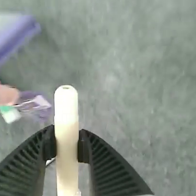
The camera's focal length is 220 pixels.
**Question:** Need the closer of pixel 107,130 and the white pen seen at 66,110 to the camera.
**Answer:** the white pen seen at 66,110

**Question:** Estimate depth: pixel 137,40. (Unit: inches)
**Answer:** 11.3 inches

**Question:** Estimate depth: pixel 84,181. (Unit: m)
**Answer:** 0.281 meters

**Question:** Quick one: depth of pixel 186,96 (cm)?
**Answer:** 29.1 centimeters

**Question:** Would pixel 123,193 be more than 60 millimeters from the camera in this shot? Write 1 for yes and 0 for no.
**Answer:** 1

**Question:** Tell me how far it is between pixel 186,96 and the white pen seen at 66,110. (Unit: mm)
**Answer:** 217 millimeters

